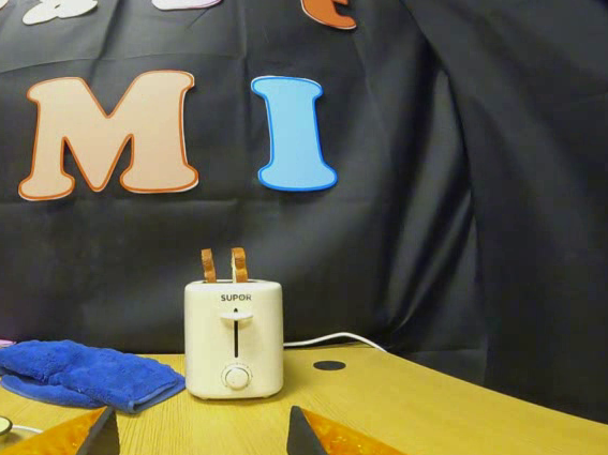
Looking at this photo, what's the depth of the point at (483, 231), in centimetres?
74 centimetres
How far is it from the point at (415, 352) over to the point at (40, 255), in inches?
34 inches
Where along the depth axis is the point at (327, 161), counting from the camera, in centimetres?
76 centimetres
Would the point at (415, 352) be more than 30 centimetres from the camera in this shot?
Yes
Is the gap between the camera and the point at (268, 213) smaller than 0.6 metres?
No
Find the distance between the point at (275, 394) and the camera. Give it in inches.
17 inches
